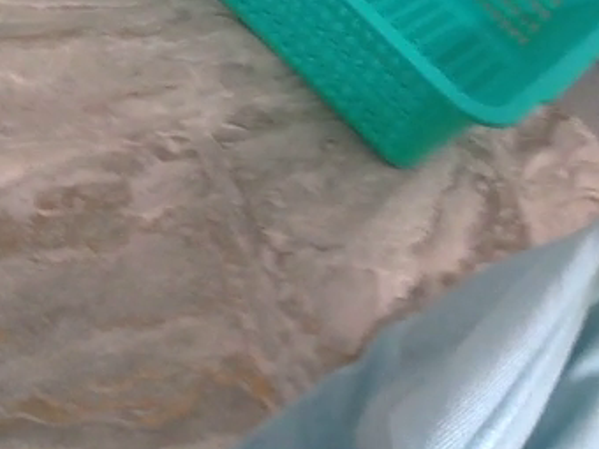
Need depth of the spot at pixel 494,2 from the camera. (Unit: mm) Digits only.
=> 587
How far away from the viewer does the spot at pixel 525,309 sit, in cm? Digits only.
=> 14.3
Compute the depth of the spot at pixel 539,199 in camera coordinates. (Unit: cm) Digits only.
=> 51.6
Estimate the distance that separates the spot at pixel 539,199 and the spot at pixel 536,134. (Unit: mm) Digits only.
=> 67
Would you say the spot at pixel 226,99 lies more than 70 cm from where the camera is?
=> No.
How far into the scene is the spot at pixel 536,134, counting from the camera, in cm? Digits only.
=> 55.4
